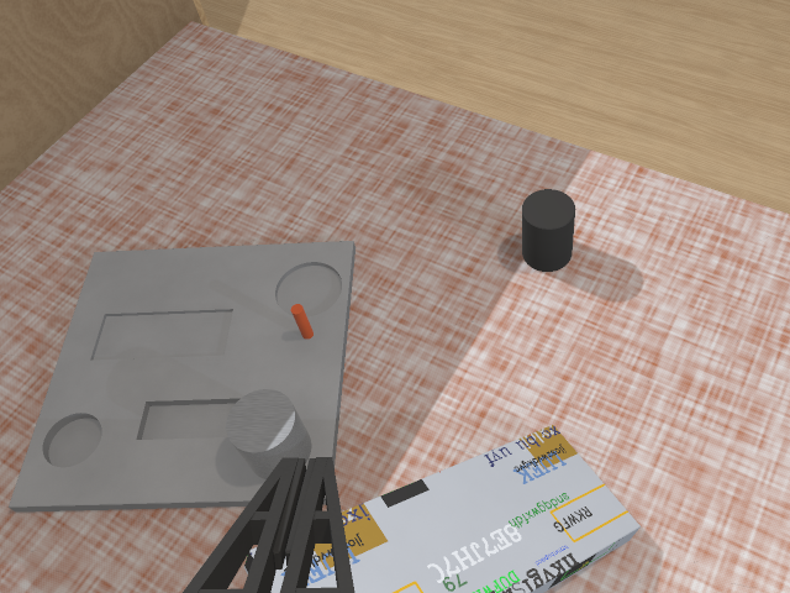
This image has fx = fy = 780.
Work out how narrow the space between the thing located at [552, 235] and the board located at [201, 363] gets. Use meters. 0.13 metres
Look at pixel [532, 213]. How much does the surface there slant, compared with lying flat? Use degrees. 1 deg
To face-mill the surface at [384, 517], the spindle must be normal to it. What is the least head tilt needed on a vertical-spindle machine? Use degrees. 28 deg
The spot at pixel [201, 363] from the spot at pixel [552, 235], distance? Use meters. 0.27 metres
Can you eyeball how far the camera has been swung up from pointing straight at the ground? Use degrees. 36 deg
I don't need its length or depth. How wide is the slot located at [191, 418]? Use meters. 0.03 metres
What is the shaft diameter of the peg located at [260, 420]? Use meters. 0.04 metres
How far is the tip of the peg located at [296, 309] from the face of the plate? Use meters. 0.03 metres
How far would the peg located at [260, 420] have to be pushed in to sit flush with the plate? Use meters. 0.04 metres
